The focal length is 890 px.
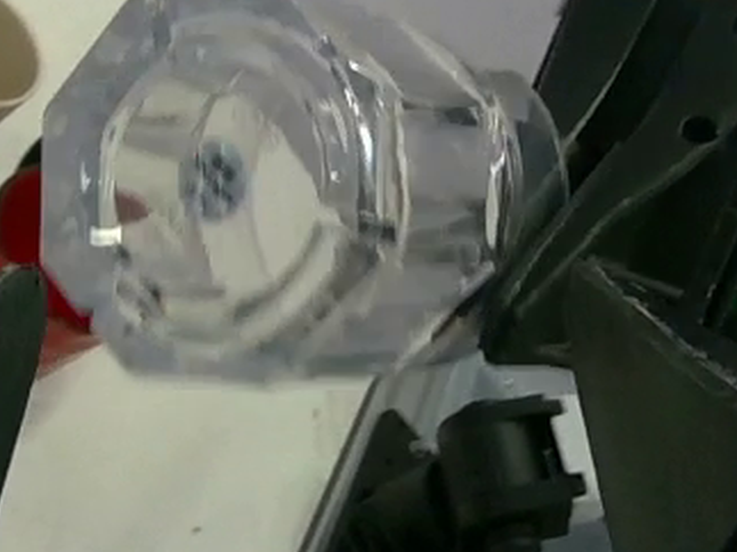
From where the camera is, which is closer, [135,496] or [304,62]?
[304,62]

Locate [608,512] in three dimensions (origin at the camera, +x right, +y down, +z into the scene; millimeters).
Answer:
(33, 32, 127)

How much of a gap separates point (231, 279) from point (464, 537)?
417mm

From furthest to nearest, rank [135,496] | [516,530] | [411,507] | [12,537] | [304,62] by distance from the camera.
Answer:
[411,507] → [516,530] → [135,496] → [12,537] → [304,62]

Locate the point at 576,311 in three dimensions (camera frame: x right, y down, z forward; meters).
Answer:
(0.032, 0.005, 0.142)

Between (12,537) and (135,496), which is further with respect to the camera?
(135,496)

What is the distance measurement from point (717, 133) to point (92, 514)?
1.206ft

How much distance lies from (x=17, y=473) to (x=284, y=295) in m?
0.34

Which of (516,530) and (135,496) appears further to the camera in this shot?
(516,530)

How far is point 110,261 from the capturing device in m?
0.15

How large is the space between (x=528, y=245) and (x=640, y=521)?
79 millimetres

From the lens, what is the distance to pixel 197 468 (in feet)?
1.72

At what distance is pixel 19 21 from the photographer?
1.370 ft

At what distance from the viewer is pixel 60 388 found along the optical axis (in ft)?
1.55

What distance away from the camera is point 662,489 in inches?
4.07

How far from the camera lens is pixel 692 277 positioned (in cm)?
22.3

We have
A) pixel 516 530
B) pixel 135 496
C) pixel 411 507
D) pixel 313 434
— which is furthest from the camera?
pixel 313 434

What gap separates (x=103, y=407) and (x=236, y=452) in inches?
3.78

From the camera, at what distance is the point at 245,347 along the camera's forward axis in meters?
0.15

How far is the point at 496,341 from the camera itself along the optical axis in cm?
17.6

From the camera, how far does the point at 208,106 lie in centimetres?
14.1

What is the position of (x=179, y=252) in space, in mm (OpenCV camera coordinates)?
(-31, -4, 146)
